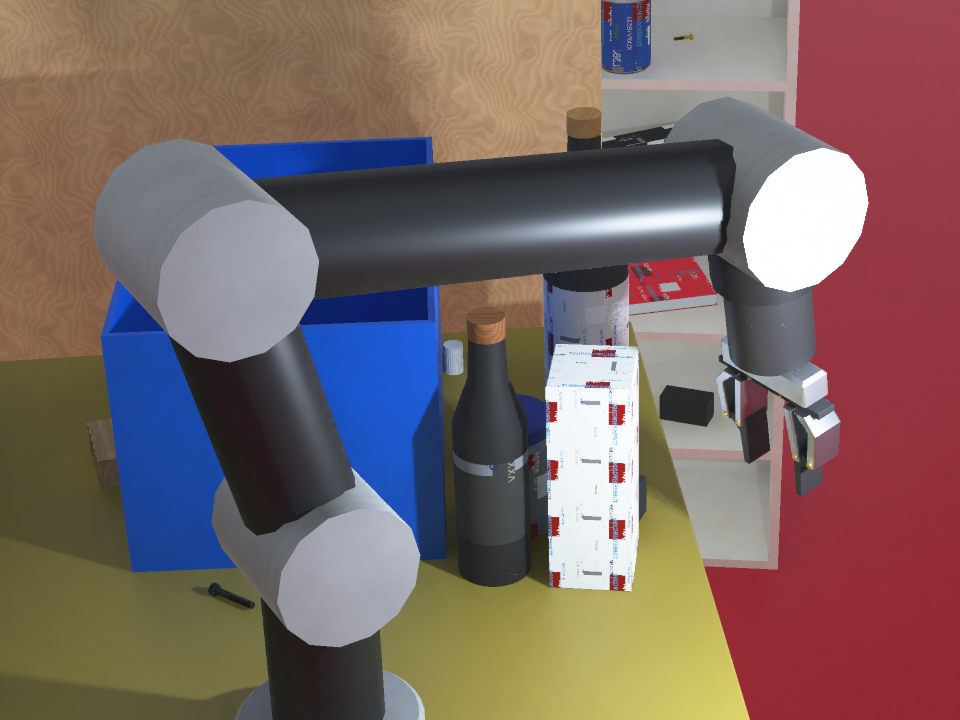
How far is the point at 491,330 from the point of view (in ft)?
5.333

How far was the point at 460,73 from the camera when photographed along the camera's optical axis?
2.319m

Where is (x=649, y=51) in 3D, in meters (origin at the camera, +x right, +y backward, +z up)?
(0.239, -2.995, 0.435)

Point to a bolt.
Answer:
(219, 591)

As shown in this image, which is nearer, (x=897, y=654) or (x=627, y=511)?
(x=627, y=511)

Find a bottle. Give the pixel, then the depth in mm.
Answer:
(490, 461), 1663 mm

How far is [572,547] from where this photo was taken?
1693 millimetres

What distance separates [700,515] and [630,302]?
0.437 meters

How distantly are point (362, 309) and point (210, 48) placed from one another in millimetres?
401

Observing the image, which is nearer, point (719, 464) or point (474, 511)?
point (474, 511)

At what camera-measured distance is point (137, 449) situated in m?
1.700

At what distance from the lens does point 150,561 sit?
1.750 meters

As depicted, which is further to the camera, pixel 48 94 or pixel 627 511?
pixel 48 94

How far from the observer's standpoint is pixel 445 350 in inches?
79.76

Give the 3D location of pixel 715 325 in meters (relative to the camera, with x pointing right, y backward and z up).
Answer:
(0.351, -3.170, 0.051)

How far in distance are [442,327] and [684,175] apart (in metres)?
1.056

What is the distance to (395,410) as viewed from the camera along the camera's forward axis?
168.9 cm

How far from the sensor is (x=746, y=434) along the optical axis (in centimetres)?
164.1

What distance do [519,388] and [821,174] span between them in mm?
617
